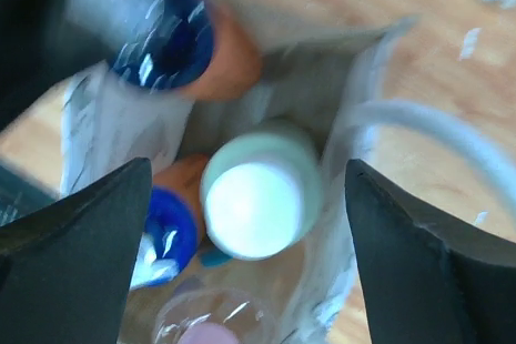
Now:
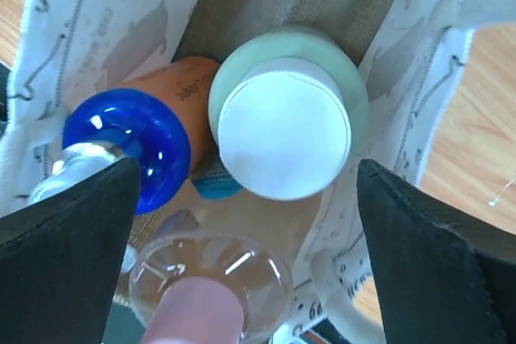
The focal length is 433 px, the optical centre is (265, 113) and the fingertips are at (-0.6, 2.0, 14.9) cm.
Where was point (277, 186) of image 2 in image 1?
[253, 247]
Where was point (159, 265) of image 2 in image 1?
[174, 318]
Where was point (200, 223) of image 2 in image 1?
[204, 284]
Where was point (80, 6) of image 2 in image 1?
[98, 126]
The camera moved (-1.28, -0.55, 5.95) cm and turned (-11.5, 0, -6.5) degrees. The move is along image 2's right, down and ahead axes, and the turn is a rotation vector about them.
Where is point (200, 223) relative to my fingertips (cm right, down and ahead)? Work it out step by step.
Match in image 1: (204, 284)
Lens distortion: small
Without the rotation = (204, 284) rotated by (11.5, 0, 6.5) degrees = (194, 183)
Shift in y = 183 - 223 = -40 px
Pixels from centre = 183 - 113 = 70 px
Depth = (focal length * move down - pixels from centre * move ahead) / shift = (433 * (-0.55) - 70 * 5.95) / (-40) = (-238.15 - 416.5) / (-40) = -654.65 / (-40) = 16.4 cm
Right of the camera = (x - centre x) * depth / focal length = (200 - 265) * 16.4 / 433 = -2.5 cm
Down from the camera = (y - centre y) * depth / focal length = (223 - 113) * 16.4 / 433 = 4.2 cm
Offset = (right, down, depth) - fingertips = (-2.5, 4.2, 16.4) - (-0.6, 2.0, 14.9) = (-1.9, 2.2, 1.5) cm
Between the fingers? no
